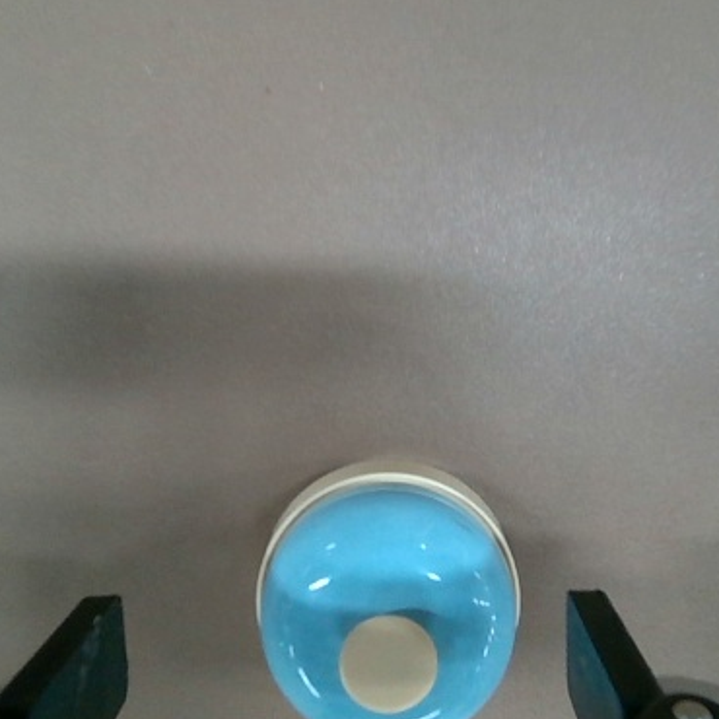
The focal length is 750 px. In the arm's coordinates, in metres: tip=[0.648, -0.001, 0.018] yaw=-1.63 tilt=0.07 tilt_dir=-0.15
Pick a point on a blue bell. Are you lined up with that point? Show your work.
Blue bell: pixel (387, 634)
Spot straight below the gripper: (345, 607)
Offset right in the image ≈ 0.010 m
Offset up in the image ≈ 0.000 m
Image right, in the arm's axes = (cos(yaw), sin(yaw)) = (cos(-1.63), sin(-1.63)) = (-0.059, -0.998)
Image up, in the arm's axes = (-sin(yaw), cos(yaw)) = (0.998, -0.059)
Move = offset right × image right + offset up × image up = 0.010 × (-0.059, -0.998) + 0.000 × (0.998, -0.059) = (-0.001, -0.010) m
New position = tip + move = (0.648, -0.001) + (-0.001, -0.010) = (0.647, -0.011) m
Distance to move = √((-0.001)² + (-0.010)²) = 0.010 m
Lined up (within 0.02 m)? 0.010 < 0.02, so yes
